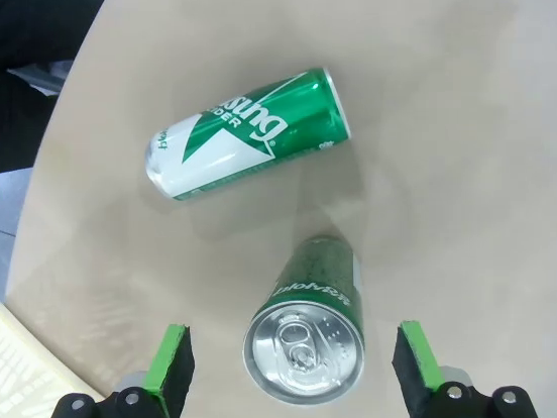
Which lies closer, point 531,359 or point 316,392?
point 316,392

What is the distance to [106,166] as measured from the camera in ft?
0.972

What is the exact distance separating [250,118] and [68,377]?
342mm

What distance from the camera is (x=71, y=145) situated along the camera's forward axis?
302mm

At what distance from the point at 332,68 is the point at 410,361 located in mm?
208

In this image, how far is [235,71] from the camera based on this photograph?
0.265 m

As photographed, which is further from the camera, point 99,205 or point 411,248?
point 99,205

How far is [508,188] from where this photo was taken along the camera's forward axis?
236 millimetres

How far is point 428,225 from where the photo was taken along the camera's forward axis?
0.252 metres

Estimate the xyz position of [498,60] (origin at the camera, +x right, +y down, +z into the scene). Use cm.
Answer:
(16.6, -11.4, 22.5)

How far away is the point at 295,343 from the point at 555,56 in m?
0.288

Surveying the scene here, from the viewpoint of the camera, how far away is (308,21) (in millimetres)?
250

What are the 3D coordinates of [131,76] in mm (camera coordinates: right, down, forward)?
(-124, -115, 282)

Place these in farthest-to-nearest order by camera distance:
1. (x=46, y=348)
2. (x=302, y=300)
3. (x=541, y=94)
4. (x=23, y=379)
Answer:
(x=46, y=348) > (x=23, y=379) > (x=541, y=94) > (x=302, y=300)

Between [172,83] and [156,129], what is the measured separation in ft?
0.131

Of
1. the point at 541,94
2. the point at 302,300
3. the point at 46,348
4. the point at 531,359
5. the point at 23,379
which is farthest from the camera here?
the point at 46,348

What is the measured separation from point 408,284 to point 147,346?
0.239 m

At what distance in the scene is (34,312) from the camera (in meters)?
0.341

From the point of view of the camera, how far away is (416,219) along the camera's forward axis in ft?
0.830

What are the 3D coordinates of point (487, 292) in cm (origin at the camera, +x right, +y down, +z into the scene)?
(16.4, 6.3, 24.8)

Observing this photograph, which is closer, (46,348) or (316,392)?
(316,392)

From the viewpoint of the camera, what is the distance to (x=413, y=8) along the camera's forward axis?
0.233 meters

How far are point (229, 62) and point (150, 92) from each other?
71 millimetres
